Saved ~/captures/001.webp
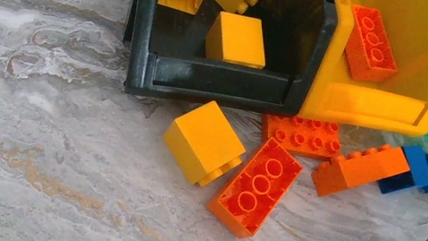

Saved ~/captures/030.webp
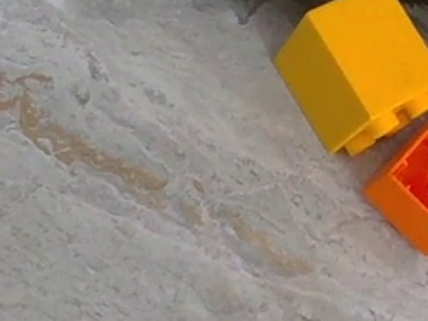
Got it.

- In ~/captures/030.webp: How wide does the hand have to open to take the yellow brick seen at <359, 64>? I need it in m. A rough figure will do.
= 0.04
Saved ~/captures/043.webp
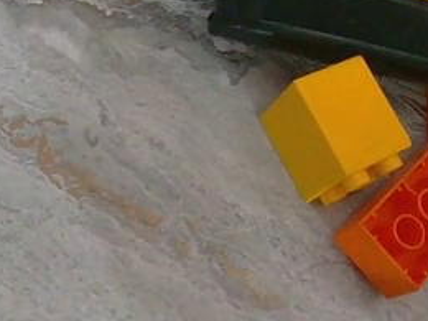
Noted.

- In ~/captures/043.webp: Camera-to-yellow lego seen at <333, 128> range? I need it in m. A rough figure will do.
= 0.22
